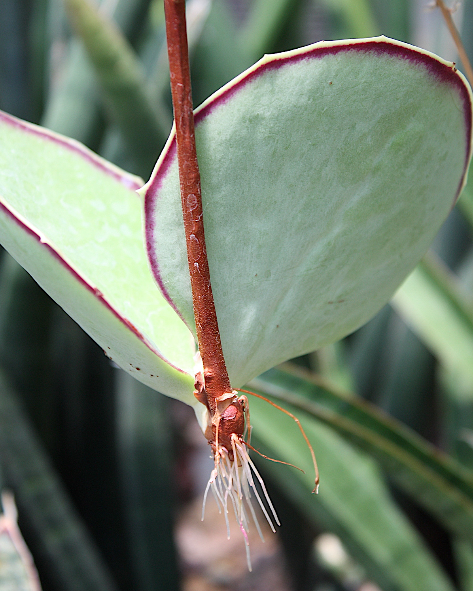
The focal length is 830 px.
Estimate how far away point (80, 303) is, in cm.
13.7
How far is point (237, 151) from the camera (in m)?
0.14
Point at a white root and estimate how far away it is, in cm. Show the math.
Pixel: (238, 490)
Edge pixels: (231, 436), (250, 570)
Size in the image = sqrt((250 - 231)^2 + (570 - 436)^2) = 135 px
True size ≈ 2.5 cm
Depth = focal length * true size / size in the image = 830 * 2.5 / 135 = 15.4 cm
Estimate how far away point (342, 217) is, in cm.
14.7
